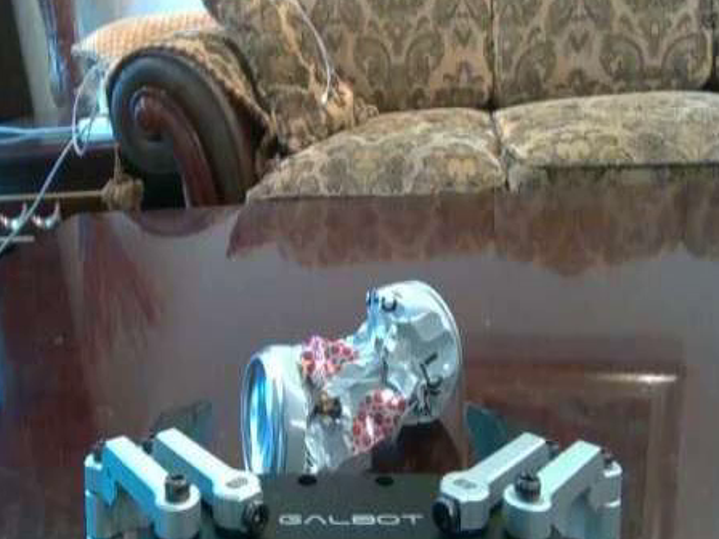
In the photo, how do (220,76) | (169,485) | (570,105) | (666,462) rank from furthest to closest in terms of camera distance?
1. (570,105)
2. (220,76)
3. (666,462)
4. (169,485)

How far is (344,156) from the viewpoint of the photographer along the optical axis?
3.482 feet

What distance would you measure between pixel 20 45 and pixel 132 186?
1390mm

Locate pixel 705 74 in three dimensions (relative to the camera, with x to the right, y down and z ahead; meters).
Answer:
(0.863, -0.370, 1.384)

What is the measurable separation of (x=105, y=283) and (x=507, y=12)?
4.205ft

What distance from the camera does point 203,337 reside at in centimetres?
37.3

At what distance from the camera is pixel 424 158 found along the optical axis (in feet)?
3.35

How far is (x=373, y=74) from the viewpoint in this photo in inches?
58.85

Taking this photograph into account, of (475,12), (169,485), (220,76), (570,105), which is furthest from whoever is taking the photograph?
(475,12)

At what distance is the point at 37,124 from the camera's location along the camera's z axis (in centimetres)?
158.5

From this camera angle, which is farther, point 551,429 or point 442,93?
point 442,93

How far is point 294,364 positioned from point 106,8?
7.046 feet

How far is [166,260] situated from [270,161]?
62.9 centimetres

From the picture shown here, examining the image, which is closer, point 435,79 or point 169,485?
point 169,485

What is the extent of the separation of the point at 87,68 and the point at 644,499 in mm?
1738

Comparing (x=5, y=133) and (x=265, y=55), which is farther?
(x=5, y=133)

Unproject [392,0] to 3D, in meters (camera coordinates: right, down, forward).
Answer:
(0.090, -0.576, 1.477)

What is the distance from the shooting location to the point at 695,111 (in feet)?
3.37

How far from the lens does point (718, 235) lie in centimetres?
47.4

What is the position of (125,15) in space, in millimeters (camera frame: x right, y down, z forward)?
(-924, -756, 1945)

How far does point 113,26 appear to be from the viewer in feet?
5.07

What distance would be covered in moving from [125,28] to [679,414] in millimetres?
1642

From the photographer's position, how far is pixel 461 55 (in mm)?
1464
